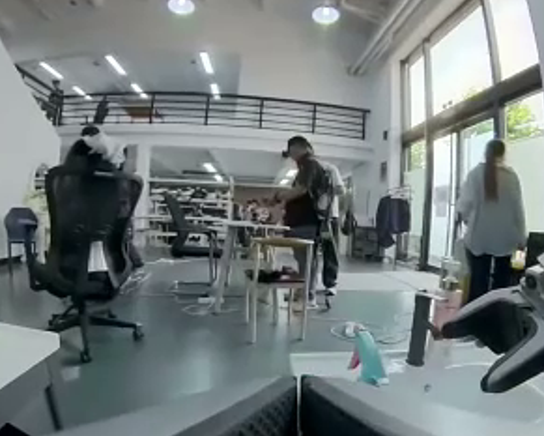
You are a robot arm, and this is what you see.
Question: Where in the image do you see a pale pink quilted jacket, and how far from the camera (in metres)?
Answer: not in this picture

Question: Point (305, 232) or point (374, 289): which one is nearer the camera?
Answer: point (305, 232)

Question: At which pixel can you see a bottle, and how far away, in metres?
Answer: (369, 362), 0.30 meters

